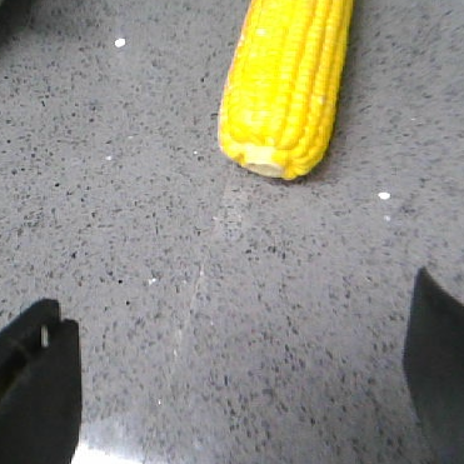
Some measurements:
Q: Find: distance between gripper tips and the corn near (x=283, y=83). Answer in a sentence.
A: The corn lies roughly 6.5 inches from the fingertips.
